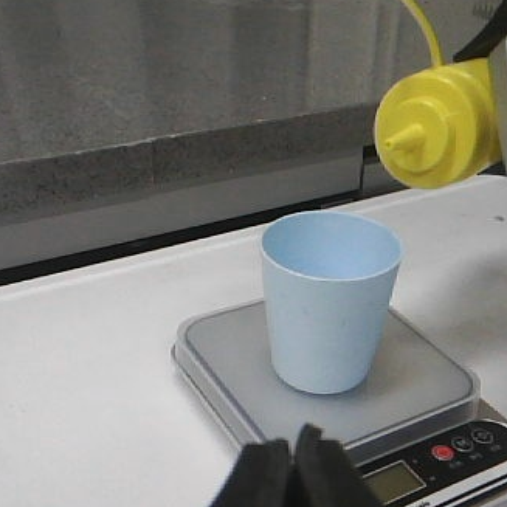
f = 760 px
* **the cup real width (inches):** 2.5
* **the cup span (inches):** 4.0
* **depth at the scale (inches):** 16.1
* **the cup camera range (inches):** 17.5
